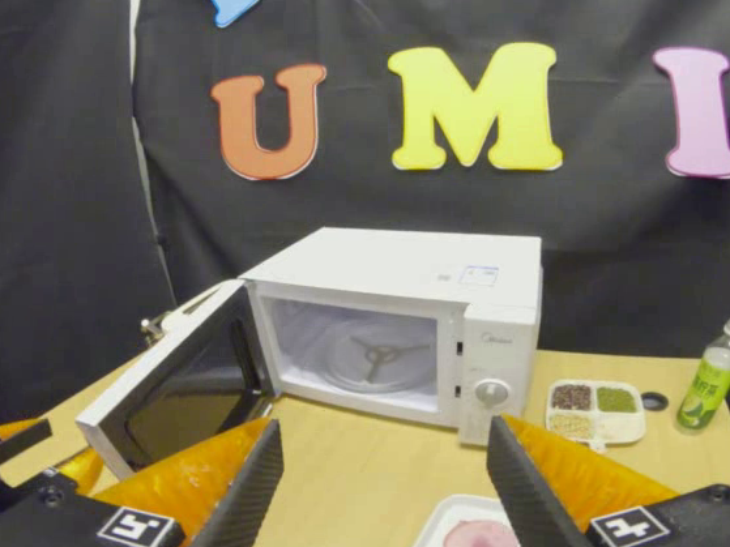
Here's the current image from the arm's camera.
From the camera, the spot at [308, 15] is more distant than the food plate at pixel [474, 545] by 42.3 cm.
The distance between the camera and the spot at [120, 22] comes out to 83.3 cm.
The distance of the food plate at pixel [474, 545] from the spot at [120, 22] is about 150.4 cm.
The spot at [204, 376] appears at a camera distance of 51.6 cm.
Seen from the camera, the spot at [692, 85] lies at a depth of 54.0 cm.
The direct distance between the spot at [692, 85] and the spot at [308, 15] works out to 85.6 cm.
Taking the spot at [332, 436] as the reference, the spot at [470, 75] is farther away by 15.0 cm.
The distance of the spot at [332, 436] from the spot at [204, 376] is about 22.8 cm.
